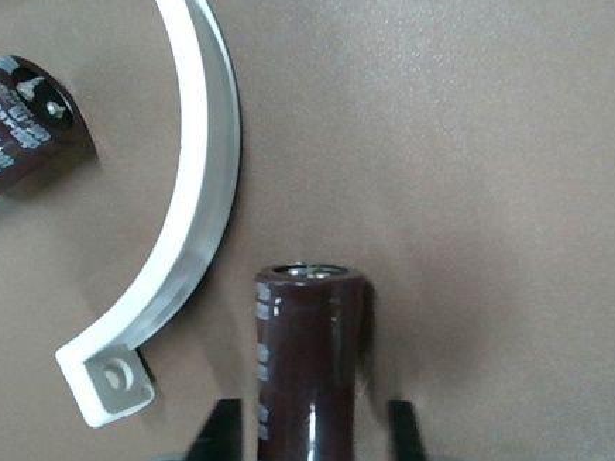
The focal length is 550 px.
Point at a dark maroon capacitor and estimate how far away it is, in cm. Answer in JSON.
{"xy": [309, 303], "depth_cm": 14.1}
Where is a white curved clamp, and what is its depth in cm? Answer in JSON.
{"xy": [99, 363], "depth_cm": 16.3}
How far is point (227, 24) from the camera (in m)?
0.165
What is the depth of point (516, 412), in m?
0.161
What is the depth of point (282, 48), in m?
0.163
